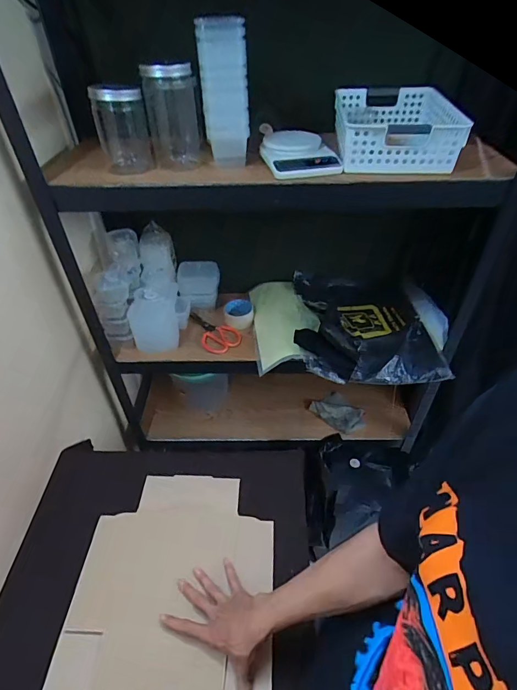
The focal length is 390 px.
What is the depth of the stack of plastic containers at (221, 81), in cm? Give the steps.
Endpoints: (218, 16), (228, 165)
Physical span: about 26.5 cm
Span in pixels = sqrt((228 - 218)^2 + (165 - 16)^2) = 149 px
Distance from the camera = focal length * physical span / span in pixels = 390 * 26.5 / 149 = 69.4 cm
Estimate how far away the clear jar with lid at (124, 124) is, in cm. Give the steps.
Endpoints: (113, 86), (129, 173)
Physical span: about 16.5 cm
Span in pixels = sqrt((129 - 113)^2 + (173 - 86)^2) = 88 px
Distance from the camera = focal length * physical span / span in pixels = 390 * 16.5 / 88 = 73.1 cm
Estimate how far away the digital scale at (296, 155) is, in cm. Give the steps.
Endpoints: (260, 156), (338, 156)
Physical span: about 14.8 cm
Span in pixels = 338 - 260 = 78 px
Distance from the camera = focal length * physical span / span in pixels = 390 * 14.8 / 78 = 74.0 cm
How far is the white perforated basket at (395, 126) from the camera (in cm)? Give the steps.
Endpoints: (335, 128), (472, 128)
Physical span: about 27.0 cm
Span in pixels = 472 - 335 = 137 px
Distance from the camera = focal length * physical span / span in pixels = 390 * 27.0 / 137 = 76.9 cm
